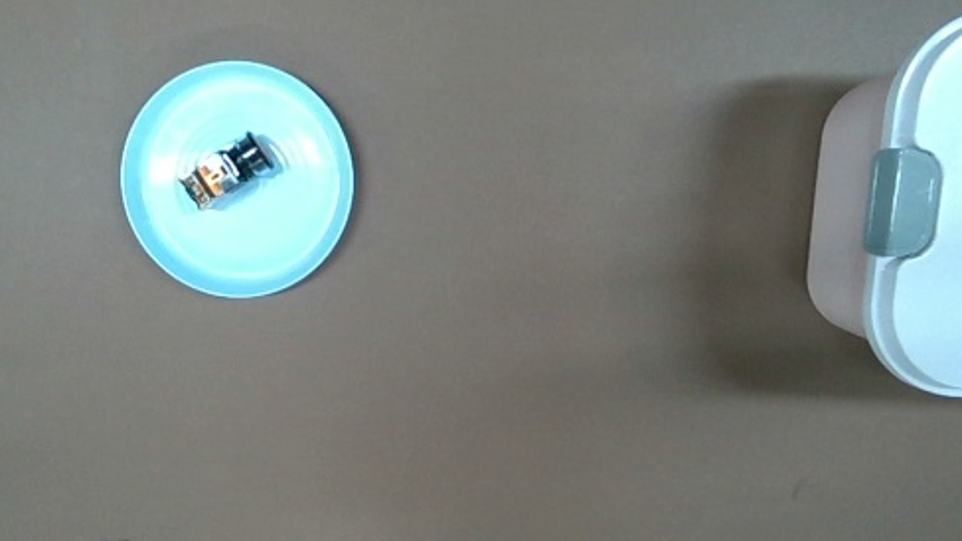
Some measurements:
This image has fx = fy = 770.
Query: For a 9cm opening, is the light blue plate at pixel (x=247, y=247) narrow enough?
A: No B: Yes
Result: A
Query: distance from camera to the light blue plate at pixel (x=247, y=247)?
A: 112cm B: 62cm C: 202cm D: 34cm
Result: B
